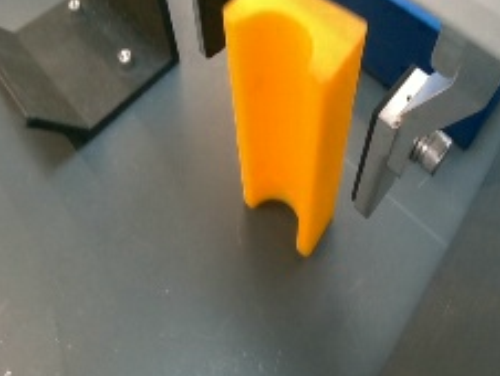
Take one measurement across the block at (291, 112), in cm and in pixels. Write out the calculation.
Physical span ≈ 5.1 cm
Edges: (232, 102), (347, 123)
Span in pixels = √((347 − 232)² + (123 − 102)²) = 117 px
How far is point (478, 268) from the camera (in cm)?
16.2
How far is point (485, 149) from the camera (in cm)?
22.3
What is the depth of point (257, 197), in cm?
20.3
